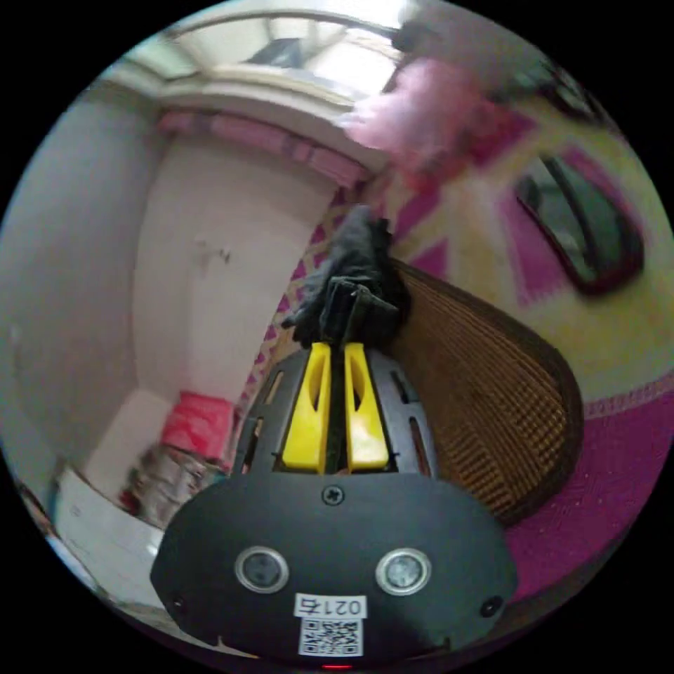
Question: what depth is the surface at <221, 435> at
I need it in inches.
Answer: 87.9

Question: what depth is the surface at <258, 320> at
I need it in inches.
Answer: 84.0

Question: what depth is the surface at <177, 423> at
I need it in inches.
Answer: 82.7

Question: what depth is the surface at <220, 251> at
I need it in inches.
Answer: 68.4

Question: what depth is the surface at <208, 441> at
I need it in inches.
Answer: 82.7

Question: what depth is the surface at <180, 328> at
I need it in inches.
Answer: 80.4

